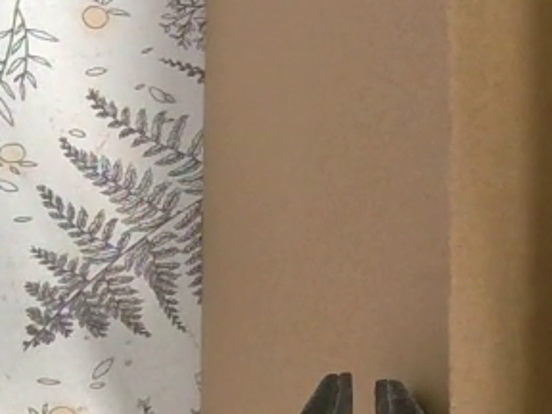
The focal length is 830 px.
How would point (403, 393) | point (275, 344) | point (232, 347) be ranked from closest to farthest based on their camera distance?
point (403, 393)
point (275, 344)
point (232, 347)

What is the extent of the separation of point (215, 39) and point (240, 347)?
0.11 metres

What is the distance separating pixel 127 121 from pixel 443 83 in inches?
6.96

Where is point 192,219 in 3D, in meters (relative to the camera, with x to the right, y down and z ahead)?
(-0.029, 0.005, 0.305)

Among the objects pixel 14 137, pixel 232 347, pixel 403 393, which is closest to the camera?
pixel 403 393

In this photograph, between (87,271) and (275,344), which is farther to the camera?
(87,271)

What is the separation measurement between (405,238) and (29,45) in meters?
0.19

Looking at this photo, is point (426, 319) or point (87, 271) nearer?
point (426, 319)

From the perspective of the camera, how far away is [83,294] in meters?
0.29

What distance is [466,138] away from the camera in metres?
0.14

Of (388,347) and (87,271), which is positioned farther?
(87,271)

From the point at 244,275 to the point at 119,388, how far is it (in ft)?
0.24

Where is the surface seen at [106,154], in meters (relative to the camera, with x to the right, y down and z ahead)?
(-0.058, -0.017, 0.300)

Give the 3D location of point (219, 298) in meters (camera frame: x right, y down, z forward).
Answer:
(-0.018, 0.031, 0.277)

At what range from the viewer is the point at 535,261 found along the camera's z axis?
144mm

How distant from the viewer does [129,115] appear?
0.30 metres

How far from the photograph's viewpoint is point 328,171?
193 mm

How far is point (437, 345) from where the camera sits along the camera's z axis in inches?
5.50

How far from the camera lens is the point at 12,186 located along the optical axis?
290mm

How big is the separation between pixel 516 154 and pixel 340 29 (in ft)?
0.20

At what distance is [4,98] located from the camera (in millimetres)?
293

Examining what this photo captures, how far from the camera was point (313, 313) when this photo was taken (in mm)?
195
